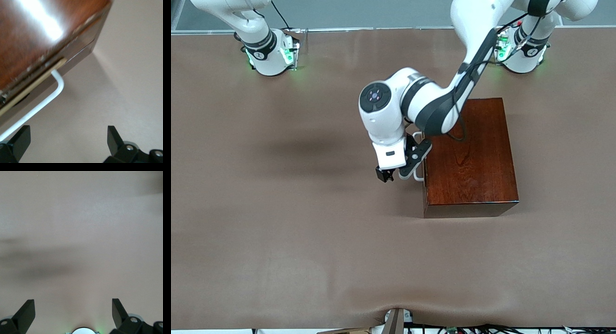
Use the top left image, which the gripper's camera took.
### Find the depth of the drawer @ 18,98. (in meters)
0.177 meters

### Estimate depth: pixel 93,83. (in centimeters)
33.8 centimeters

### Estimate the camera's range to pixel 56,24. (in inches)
4.9 inches

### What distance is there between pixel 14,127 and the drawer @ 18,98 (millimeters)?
42 millimeters

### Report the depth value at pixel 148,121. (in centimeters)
33.8 centimeters

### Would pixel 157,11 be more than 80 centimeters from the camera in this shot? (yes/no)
No

